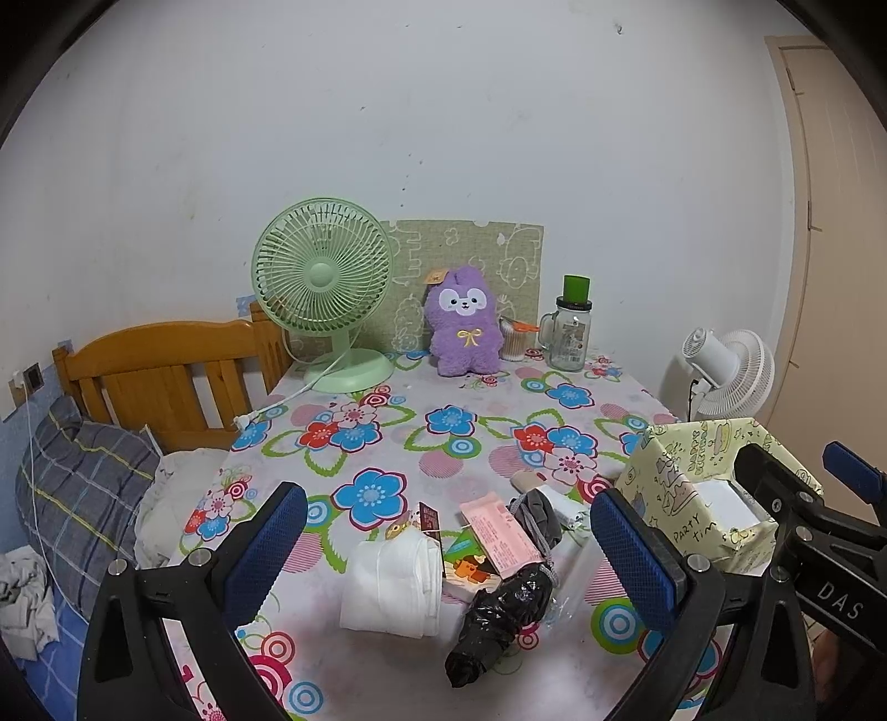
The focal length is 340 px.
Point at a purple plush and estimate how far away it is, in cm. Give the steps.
Pixel: (460, 306)
Edges: (431, 326), (496, 317)
Apparent size = sqrt((496 - 431)**2 + (326 - 317)**2) = 66 px
True size ~ 12.5 cm
Depth = focal length * true size / apparent size = 340 * 12.5 / 66 = 64.4 cm
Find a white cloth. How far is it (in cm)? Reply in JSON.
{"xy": [392, 579], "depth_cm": 20.0}
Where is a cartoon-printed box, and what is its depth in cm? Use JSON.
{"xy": [707, 517], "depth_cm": 18.6}
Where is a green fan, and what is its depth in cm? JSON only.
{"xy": [321, 261], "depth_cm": 43.1}
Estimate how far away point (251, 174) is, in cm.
52.7
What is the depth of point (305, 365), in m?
0.678
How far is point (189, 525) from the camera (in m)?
0.279
